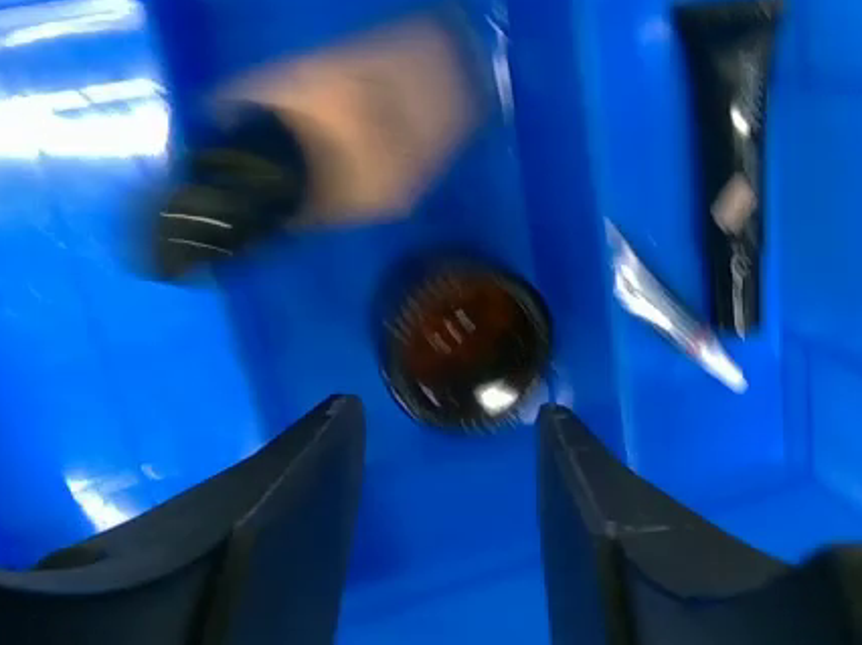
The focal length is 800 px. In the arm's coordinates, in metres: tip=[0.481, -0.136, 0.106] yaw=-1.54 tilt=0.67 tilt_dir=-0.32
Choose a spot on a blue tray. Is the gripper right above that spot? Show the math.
Blue tray: at (33, 29)
Going straight down, the gripper lands at: (401, 349)
Offset right in the image ≈ -0.081 m
Offset up in the image ≈ 0.076 m
Image right, in the arm's axes = (cos(yaw), sin(yaw)) = (cos(-1.54), sin(-1.54)) = (0.031, -1.000)
Image up, in the arm's axes = (-sin(yaw), cos(yaw)) = (1.000, 0.031)
Move = offset right · image right + offset up · image up = -0.081 · (0.031, -1.000) + 0.076 · (1.000, 0.031) = (0.073, 0.083) m
Goal = tip + move = (0.481, -0.136) + (0.073, 0.083) = (0.554, -0.053) m
Distance to move = √(0.073² + 0.083²) = 0.111 m
Lined up (within 0.02 m)? 0.111 ≥ 0.02, so no
